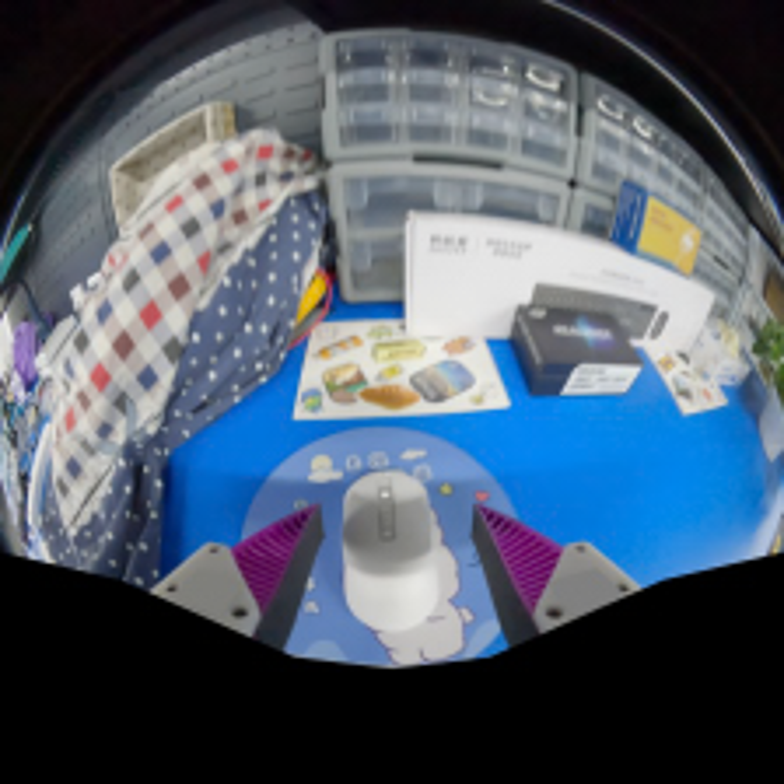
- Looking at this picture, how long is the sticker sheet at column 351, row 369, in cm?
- Roughly 21.2 cm
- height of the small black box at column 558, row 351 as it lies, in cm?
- Roughly 5.4 cm
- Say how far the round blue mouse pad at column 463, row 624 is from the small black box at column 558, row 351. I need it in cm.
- Roughly 25.0 cm
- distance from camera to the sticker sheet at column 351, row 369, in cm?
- Roughly 32.3 cm
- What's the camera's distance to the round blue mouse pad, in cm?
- Roughly 15.8 cm
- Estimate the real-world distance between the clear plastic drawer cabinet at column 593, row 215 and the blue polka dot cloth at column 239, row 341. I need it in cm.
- Roughly 43.0 cm
